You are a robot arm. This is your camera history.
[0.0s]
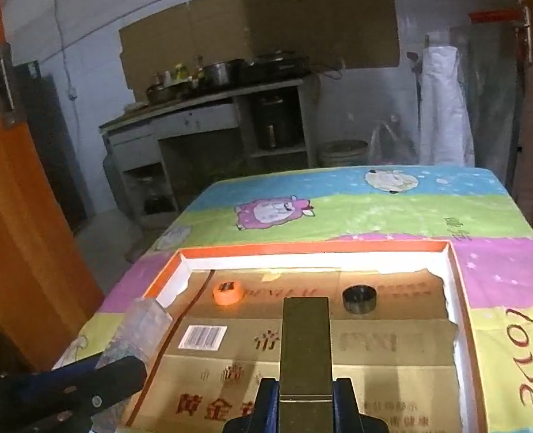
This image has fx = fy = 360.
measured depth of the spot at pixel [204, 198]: 0.66 metres
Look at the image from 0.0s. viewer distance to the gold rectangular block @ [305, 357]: 0.12 metres
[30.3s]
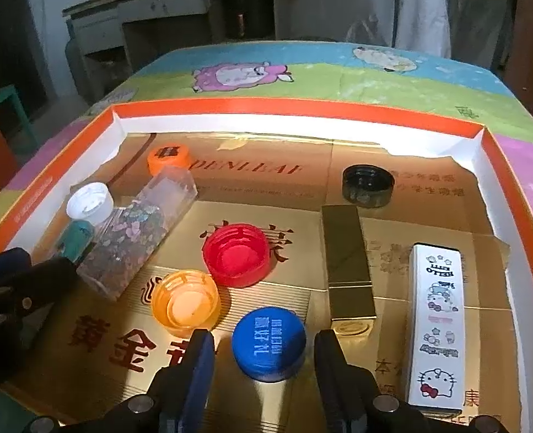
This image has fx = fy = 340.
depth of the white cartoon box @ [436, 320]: 0.12 metres
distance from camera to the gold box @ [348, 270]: 0.14 metres
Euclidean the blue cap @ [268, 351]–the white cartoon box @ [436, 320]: 0.07 metres
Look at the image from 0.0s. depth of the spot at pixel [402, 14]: 1.77 metres
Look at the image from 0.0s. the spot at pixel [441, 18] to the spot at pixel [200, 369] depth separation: 1.44 metres
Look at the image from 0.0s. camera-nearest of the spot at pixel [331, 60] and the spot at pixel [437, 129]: the spot at pixel [437, 129]
